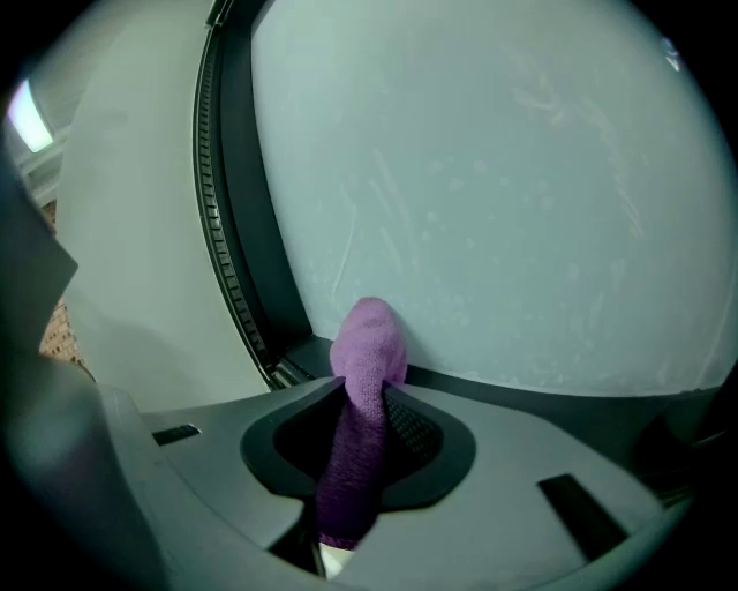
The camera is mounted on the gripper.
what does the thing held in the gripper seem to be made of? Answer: it looks like a soft, fuzzy fabric.
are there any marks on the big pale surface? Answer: yes, it has whitish smudges, streaks and spots on it.
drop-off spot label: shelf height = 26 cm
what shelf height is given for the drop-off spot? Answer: the shelf height given is 26 cm.
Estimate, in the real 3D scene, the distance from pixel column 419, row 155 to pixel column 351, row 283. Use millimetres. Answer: 111
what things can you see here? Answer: a purple cloth, gripper jaws, a pale panel with a dark frame, a bright light
